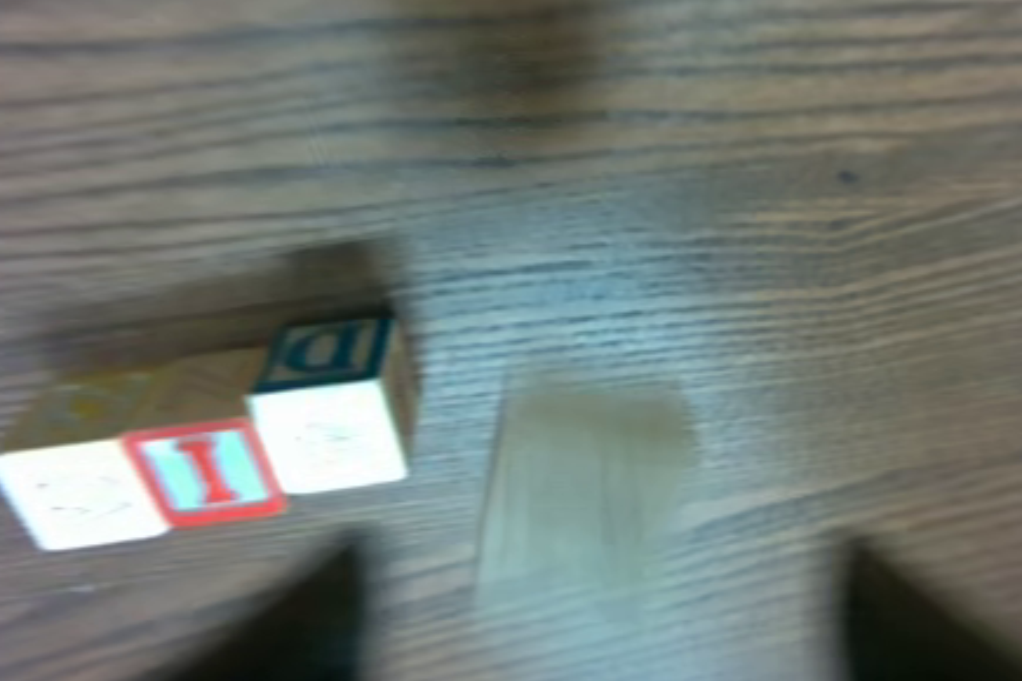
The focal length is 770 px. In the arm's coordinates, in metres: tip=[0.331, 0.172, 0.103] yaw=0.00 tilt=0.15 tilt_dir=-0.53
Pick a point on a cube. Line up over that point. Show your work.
Cube: at (337, 386)
Going straight down, the gripper lands at: (546, 224)
Error right in the picture: about -0.049 m
Error up in the picture: about -0.024 m
Picture right, in the arm's axes = (cos(yaw), sin(yaw)) = (cos(0.00), sin(0.00)) = (1.000, 0.000)
Picture up, in the arm's axes = (-sin(yaw), cos(yaw)) = (0.000, 1.000)
Move = error right * picture right + error up * picture up = -0.049 * (1.000, 0.000) + (-0.024) * (0.000, 1.000) = (-0.049, -0.024) m
Goal = tip + move = (0.331, 0.172) + (-0.049, -0.024) = (0.282, 0.148) m
Length of the move = sqrt((-0.049)^2 + (-0.024)^2) = 0.055 m
Lined up before moving (within 0.02 m)? 0.055 >= 0.02, so no
